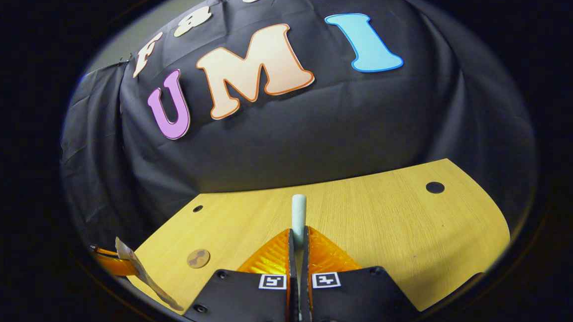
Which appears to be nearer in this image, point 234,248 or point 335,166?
point 234,248

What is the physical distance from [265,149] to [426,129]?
0.560 meters

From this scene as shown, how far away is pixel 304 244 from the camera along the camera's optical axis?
109 mm

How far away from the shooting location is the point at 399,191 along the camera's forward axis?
1.083ft

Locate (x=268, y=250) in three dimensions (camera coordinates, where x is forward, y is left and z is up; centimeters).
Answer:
(10.0, 1.5, -7.4)

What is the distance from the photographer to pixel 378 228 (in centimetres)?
25.6

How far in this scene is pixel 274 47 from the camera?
0.392 meters

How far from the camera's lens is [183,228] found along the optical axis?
0.457 meters

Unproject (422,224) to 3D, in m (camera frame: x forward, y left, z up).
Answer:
(0.203, -0.265, -0.144)

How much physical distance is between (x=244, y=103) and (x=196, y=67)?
29.6 cm

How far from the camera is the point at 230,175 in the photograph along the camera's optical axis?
0.629m

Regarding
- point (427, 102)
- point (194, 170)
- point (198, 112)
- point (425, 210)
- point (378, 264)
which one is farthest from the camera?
point (194, 170)

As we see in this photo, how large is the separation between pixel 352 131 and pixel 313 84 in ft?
0.649

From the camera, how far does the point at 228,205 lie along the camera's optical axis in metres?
0.560

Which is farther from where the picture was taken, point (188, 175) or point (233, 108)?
point (188, 175)

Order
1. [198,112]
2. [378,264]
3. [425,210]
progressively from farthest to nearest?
[198,112]
[425,210]
[378,264]

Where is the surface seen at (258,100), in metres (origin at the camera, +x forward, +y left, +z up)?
(0.480, 0.095, 0.221)

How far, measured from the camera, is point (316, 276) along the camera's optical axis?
63mm

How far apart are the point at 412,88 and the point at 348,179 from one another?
1.321 feet

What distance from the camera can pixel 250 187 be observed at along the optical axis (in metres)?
0.631

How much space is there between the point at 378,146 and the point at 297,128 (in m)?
0.262

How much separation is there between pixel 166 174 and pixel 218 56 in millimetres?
604

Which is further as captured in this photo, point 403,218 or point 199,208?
point 199,208
